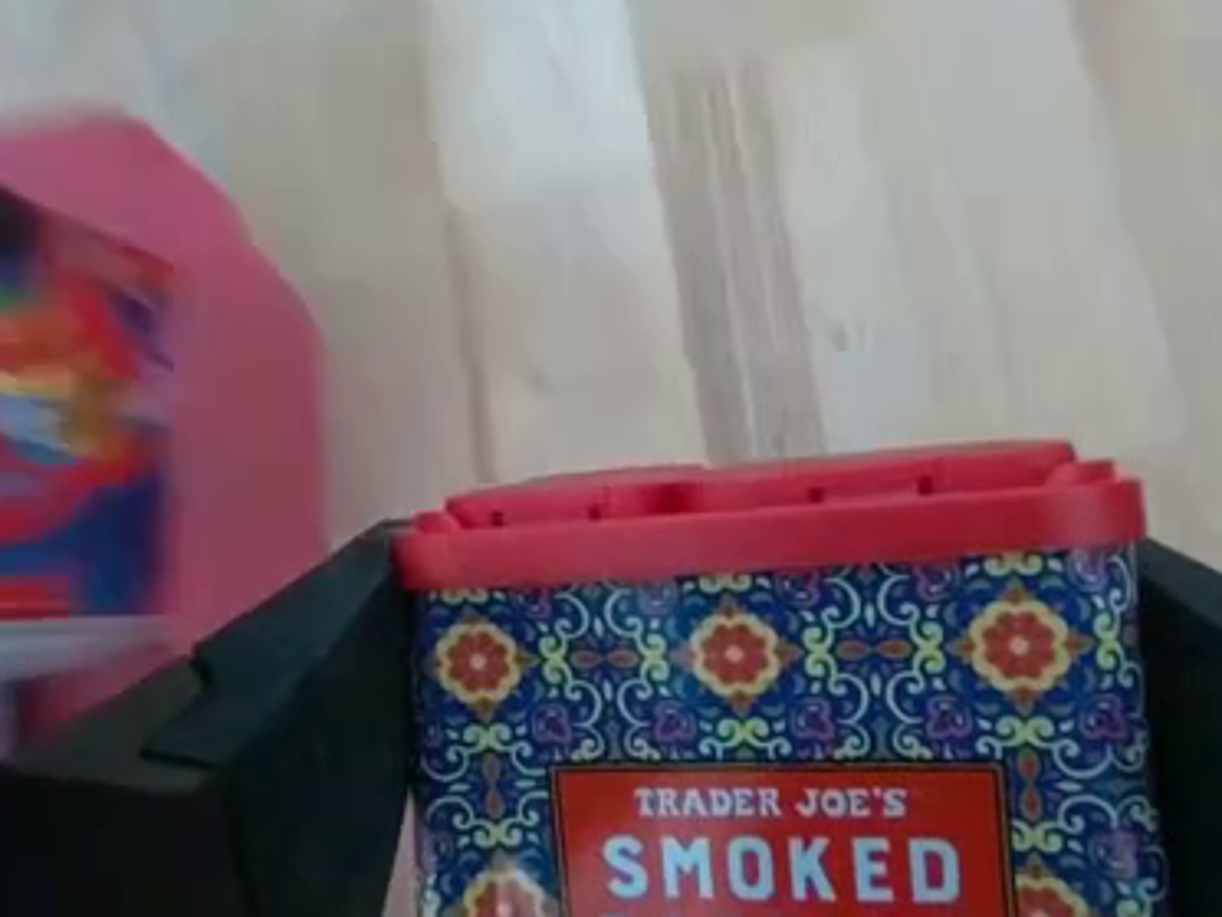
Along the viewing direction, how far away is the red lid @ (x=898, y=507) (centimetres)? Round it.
Estimated at 8 centimetres.
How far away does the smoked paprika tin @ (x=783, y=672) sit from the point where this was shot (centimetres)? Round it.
Around 8 centimetres.
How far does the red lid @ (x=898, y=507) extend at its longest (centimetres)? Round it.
About 6 centimetres, I think.
